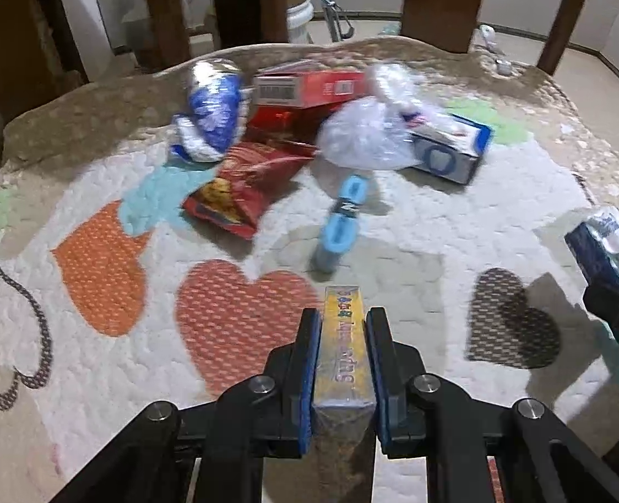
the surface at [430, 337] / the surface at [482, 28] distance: 18 inches.
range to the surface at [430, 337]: 7 inches.
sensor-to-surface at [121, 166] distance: 11 inches.
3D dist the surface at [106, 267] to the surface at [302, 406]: 8 inches.
